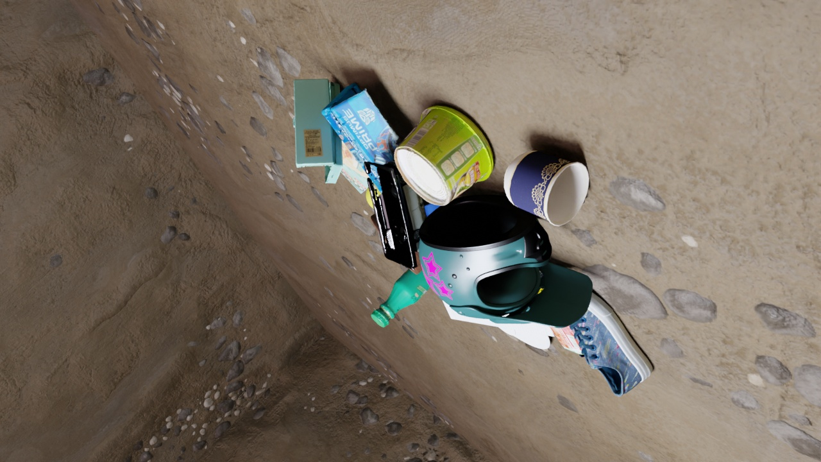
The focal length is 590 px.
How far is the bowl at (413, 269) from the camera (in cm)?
116.1
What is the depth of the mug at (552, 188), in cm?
79.8
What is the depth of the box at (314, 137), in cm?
107.9
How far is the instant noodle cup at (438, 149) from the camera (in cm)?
92.4
